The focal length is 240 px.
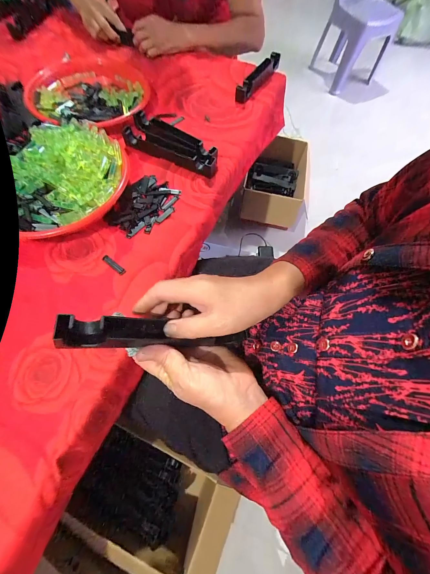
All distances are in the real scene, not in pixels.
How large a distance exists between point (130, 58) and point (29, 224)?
1.758ft

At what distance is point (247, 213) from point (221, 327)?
80.6 centimetres

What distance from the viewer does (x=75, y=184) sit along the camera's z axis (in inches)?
15.60

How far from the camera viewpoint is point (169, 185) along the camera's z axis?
44.6cm

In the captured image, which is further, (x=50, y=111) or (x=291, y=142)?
(x=291, y=142)

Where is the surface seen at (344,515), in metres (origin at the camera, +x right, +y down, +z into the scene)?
(0.109, 0.193, 0.204)

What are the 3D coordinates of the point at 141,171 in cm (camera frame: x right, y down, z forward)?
(-14.0, -21.9, 45.7)

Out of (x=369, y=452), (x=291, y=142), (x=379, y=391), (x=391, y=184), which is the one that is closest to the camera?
(x=369, y=452)

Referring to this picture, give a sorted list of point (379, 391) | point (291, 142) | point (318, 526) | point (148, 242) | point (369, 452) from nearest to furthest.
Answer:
1. point (369, 452)
2. point (379, 391)
3. point (318, 526)
4. point (148, 242)
5. point (291, 142)

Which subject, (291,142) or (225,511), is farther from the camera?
(291,142)

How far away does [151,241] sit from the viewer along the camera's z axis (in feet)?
1.309

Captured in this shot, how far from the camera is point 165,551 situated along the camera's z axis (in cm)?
53.3

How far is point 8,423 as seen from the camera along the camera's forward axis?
29.5 centimetres

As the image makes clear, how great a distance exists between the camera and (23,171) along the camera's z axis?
15.29 inches

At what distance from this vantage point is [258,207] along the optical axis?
0.938 m

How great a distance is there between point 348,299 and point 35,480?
0.398m

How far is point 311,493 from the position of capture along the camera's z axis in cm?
21.0

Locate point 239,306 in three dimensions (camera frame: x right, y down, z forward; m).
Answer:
(0.024, 0.018, 0.231)

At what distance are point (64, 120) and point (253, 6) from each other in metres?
0.691

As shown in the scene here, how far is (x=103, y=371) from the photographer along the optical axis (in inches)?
12.60

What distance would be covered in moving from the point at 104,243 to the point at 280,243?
0.814 meters

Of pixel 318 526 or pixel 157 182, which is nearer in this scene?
pixel 318 526

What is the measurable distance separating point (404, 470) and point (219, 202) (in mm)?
433
